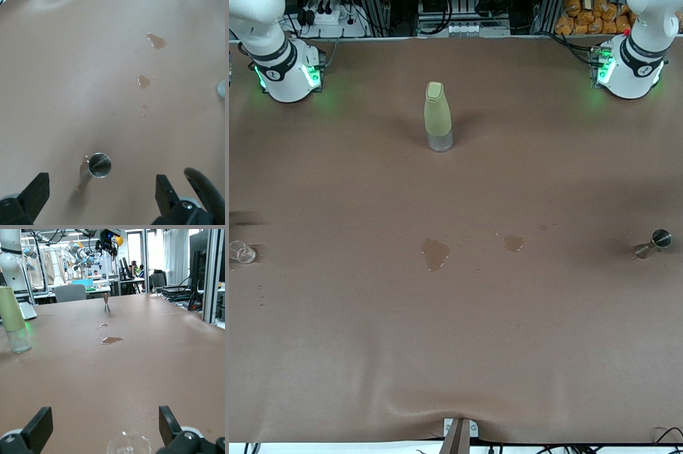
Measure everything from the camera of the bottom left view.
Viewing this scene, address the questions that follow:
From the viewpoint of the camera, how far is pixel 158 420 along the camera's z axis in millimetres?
313

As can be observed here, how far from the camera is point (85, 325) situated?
3.112ft

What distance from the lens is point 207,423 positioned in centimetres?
29.5

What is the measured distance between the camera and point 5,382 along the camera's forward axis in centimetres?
49.0

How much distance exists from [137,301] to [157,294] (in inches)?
13.50

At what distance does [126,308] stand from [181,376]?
0.863m

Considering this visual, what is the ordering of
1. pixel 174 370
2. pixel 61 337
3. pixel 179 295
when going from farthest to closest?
pixel 179 295
pixel 61 337
pixel 174 370

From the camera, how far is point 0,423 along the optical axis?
0.348 meters

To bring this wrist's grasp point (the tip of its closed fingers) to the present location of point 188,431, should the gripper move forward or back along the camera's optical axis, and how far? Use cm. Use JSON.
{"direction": "back", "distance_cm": 5.8}

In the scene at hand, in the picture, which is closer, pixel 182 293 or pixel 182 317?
pixel 182 317

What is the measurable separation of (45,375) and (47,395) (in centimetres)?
9.8

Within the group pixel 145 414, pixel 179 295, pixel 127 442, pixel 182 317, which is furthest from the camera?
pixel 179 295

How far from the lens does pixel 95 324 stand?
938mm

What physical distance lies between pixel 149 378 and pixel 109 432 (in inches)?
6.84

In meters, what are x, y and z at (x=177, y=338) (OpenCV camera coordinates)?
(0.233, -0.009, 0.648)

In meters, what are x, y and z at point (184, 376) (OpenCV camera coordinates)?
(0.171, 0.083, 0.428)

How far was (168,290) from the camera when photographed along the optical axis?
5.233 feet

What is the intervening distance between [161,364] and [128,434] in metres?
0.244

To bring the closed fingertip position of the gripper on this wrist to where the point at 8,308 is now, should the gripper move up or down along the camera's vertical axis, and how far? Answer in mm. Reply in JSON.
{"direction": "up", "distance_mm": 171}

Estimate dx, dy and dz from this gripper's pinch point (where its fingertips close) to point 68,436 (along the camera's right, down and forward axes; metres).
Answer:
(-0.068, 0.099, 0.139)

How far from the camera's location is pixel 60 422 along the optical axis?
33.5 cm

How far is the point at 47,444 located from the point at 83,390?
0.143 metres

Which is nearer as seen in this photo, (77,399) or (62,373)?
(77,399)

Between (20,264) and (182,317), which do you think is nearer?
(182,317)

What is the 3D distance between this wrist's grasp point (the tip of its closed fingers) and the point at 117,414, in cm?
19.3

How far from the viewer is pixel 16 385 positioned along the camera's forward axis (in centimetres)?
47.2

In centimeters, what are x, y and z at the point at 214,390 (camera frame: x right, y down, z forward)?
(21.2, 10.2, 36.8)
